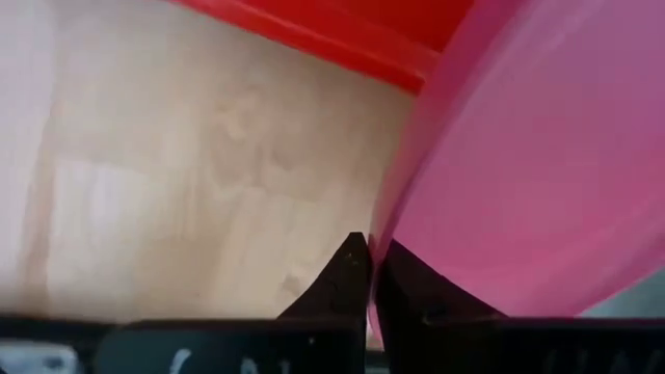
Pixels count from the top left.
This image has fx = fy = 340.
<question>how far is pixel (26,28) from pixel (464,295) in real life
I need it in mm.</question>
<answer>190</answer>
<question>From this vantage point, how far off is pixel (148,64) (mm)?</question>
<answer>154</answer>
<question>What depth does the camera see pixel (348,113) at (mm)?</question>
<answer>187</answer>
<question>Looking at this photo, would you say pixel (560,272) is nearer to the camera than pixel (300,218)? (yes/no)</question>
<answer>Yes.</answer>
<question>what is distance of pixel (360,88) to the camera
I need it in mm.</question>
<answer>181</answer>
